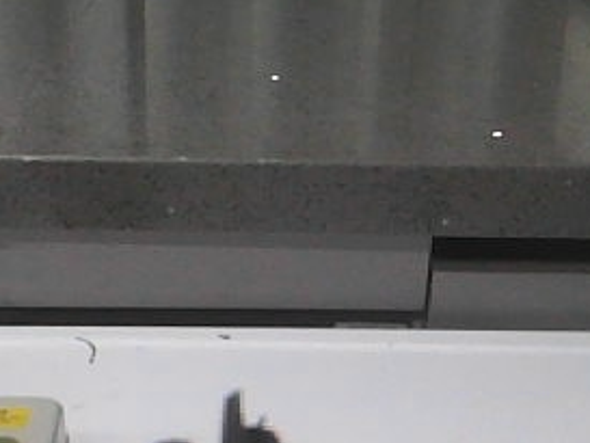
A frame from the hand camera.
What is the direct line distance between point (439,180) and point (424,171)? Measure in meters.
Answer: The vector from point (439,180) to point (424,171) has a length of 0.009 m.
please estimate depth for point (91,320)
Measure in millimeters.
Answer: The depth of point (91,320) is 562 mm.
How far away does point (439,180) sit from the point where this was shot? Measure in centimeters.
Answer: Point (439,180) appears at a camera distance of 52.7 cm.
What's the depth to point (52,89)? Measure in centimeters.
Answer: Point (52,89) lies at roughly 63.0 cm from the camera.
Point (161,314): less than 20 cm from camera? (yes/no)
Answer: No.
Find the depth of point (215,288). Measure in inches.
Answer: The range from the camera to point (215,288) is 22.0 in.
